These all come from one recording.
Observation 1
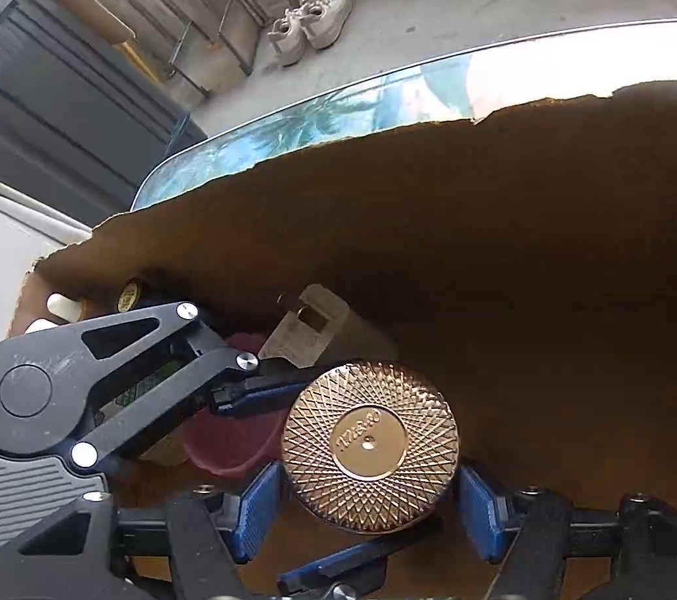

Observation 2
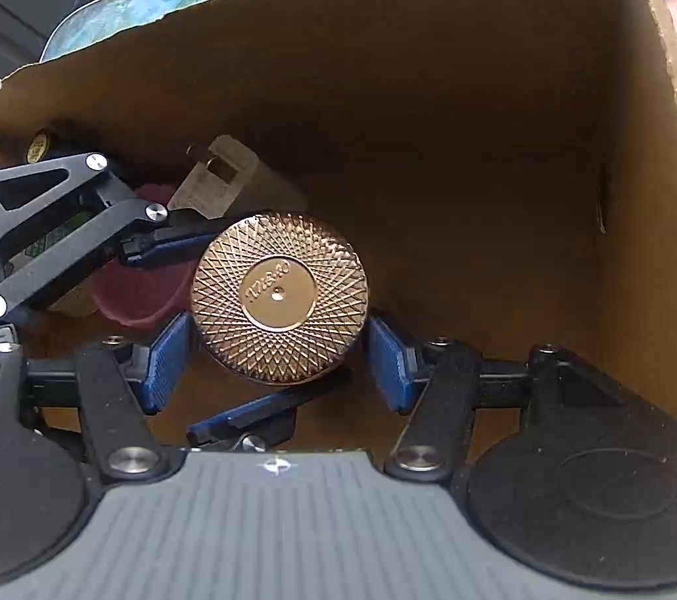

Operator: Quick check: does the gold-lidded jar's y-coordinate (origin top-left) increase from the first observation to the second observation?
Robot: no
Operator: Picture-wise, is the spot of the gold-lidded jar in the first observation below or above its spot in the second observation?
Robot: below
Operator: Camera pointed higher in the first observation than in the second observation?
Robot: yes
